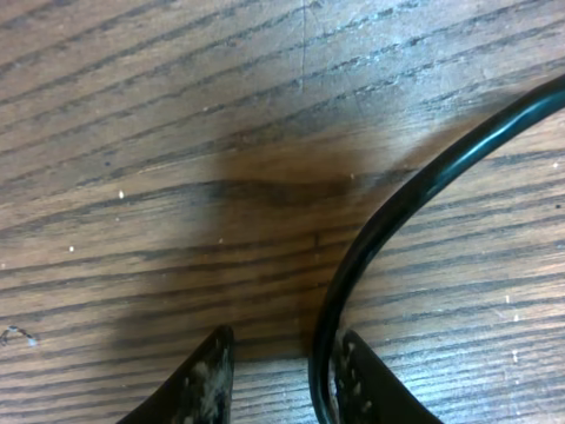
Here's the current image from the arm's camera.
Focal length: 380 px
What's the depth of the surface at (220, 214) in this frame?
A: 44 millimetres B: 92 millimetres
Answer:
B: 92 millimetres
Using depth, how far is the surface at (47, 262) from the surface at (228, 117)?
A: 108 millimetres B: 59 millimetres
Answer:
B: 59 millimetres
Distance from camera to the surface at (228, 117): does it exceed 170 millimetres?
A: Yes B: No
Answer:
B: No
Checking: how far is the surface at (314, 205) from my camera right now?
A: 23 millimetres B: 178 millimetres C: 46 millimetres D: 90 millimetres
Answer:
D: 90 millimetres
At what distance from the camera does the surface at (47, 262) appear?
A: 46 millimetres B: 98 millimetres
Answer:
B: 98 millimetres
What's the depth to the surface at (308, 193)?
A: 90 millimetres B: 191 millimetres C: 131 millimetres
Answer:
A: 90 millimetres
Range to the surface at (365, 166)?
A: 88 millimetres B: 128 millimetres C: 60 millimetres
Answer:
A: 88 millimetres
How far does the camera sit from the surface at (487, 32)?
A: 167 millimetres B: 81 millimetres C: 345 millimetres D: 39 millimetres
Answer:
B: 81 millimetres
